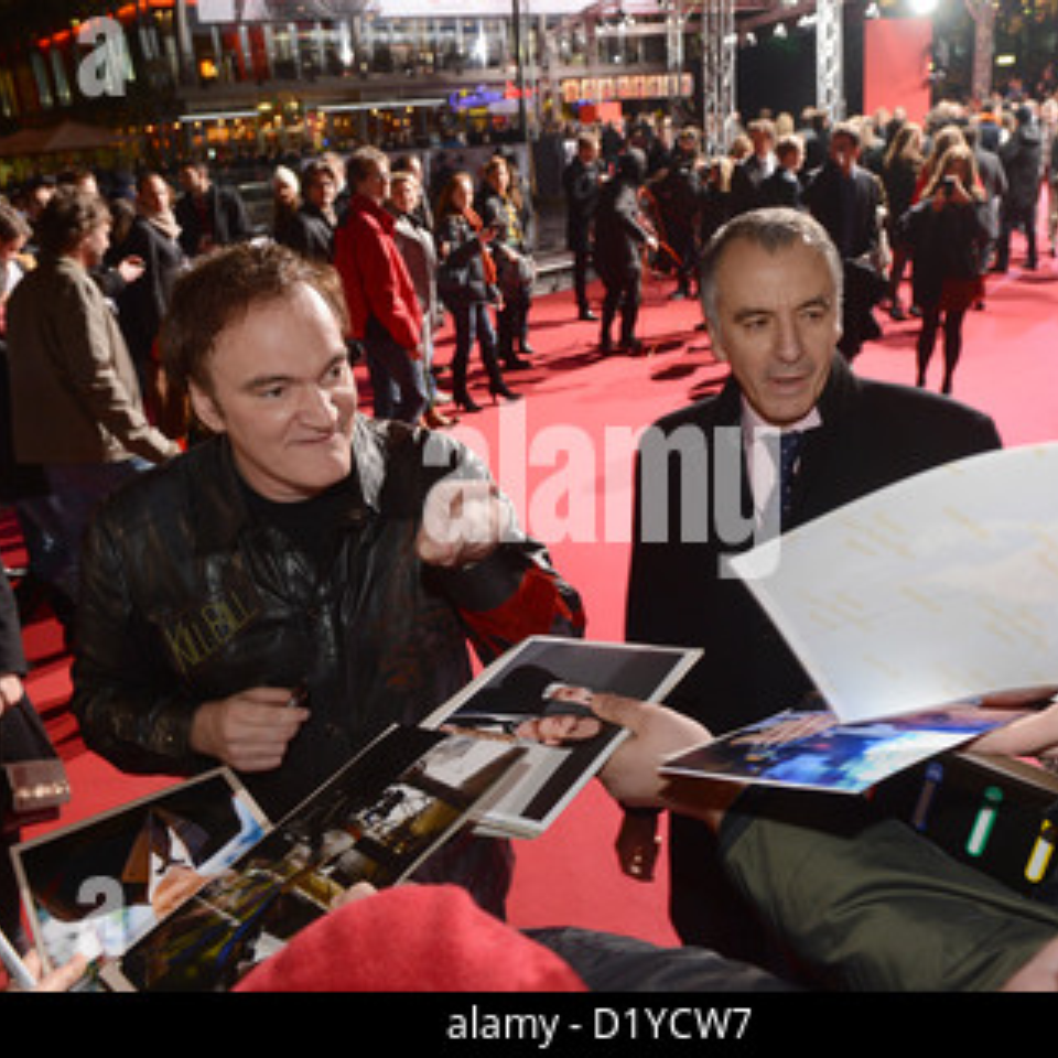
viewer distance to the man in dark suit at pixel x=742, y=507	1.76 meters
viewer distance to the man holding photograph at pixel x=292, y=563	1.53 meters
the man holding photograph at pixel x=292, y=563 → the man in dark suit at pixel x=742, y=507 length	0.70 meters
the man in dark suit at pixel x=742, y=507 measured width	0.58 meters
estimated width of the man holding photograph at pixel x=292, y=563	0.62 meters
